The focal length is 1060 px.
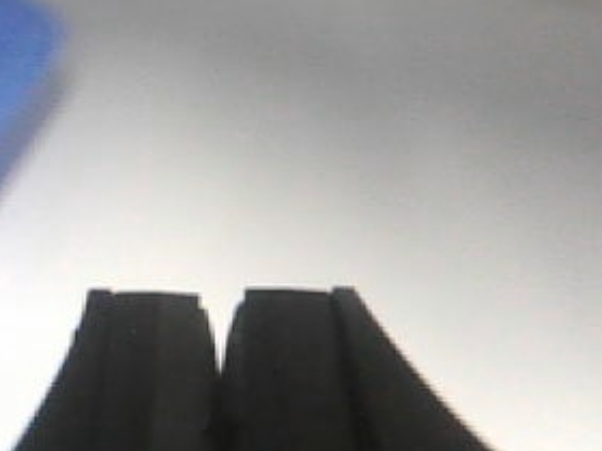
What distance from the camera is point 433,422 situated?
0.089 meters

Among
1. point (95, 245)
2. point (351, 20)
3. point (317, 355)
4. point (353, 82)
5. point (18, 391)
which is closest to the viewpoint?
point (317, 355)

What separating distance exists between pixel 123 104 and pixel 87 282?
0.310 ft

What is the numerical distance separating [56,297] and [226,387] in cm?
20.6

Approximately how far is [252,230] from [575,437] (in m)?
0.107

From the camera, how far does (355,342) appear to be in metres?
0.100

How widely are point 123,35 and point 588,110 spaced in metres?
0.189

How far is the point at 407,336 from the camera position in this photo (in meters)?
0.311

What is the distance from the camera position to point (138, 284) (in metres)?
0.302

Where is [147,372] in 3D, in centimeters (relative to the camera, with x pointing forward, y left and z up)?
(9.5, 1.3, -1.3)

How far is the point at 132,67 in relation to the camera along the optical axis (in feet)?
1.288

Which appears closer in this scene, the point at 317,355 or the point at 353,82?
the point at 317,355

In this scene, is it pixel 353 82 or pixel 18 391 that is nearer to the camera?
pixel 18 391

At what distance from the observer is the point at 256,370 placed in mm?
94

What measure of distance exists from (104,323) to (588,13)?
1.481 feet

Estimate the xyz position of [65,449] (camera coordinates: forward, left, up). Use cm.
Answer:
(8.5, 1.8, -1.7)

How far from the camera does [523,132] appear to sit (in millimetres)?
413

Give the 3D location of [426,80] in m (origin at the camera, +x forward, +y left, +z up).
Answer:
(0.431, -0.051, 0.059)

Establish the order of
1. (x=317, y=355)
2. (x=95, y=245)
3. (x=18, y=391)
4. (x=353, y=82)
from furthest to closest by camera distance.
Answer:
1. (x=353, y=82)
2. (x=95, y=245)
3. (x=18, y=391)
4. (x=317, y=355)

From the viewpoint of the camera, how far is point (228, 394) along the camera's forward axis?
0.092 metres

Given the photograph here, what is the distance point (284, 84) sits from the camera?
406 millimetres

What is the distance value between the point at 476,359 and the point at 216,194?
3.74 inches

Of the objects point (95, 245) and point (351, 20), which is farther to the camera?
point (351, 20)
